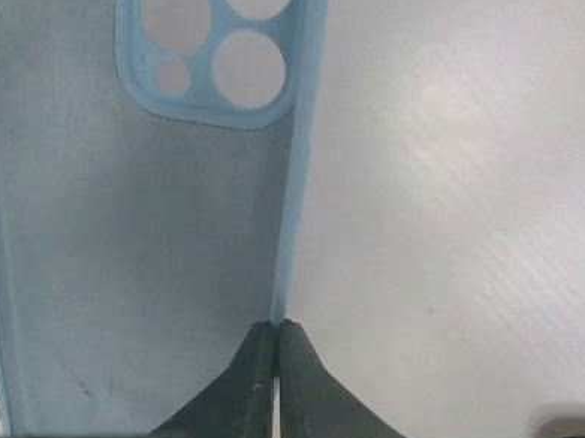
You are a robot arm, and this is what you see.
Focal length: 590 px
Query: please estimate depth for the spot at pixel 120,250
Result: 16.8cm
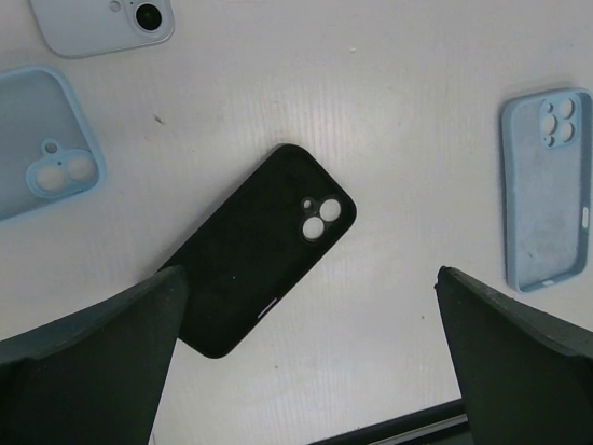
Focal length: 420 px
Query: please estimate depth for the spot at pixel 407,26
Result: 28.6cm
